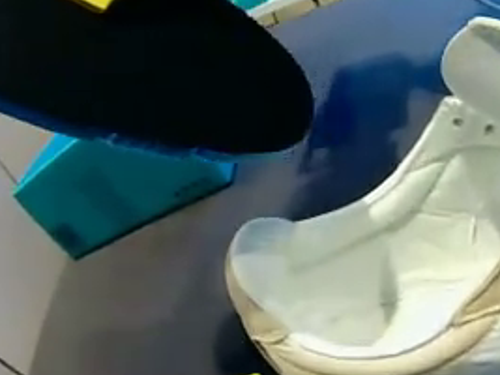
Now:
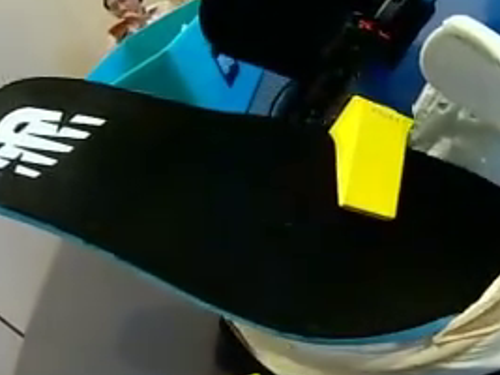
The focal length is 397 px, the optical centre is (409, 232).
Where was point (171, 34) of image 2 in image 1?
hidden
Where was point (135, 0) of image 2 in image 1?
hidden
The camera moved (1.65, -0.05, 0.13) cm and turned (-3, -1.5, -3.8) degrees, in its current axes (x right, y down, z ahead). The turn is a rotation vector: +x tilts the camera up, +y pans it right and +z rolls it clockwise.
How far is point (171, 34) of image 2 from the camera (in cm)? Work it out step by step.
In image 1: hidden, so can't triangulate
Estimated depth ~ 57.3 cm
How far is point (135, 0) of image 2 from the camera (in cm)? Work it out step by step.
In image 1: hidden, so can't triangulate
Estimated depth ~ 131.8 cm
